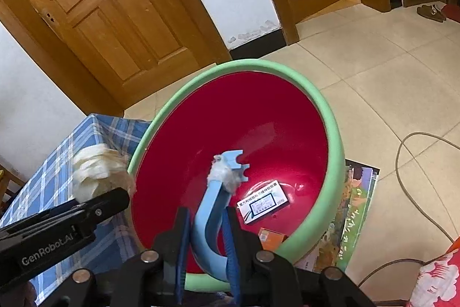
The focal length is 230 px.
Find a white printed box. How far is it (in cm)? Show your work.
Location: (263, 201)
Edge pixels: (255, 190), (268, 215)
Size in the image = √((268 - 255)² + (215 - 190)²) = 28 px
Real size ≈ 5.2 cm
Depth = focal length × real size / size in the image = 230 × 5.2 / 28 = 42.7 cm
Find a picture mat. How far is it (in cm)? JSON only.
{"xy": [352, 217], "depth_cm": 33.2}
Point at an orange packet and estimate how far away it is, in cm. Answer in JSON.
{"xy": [269, 238], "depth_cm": 32.3}
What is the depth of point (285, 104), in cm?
25.3
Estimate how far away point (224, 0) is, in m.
0.983
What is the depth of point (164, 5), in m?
1.129
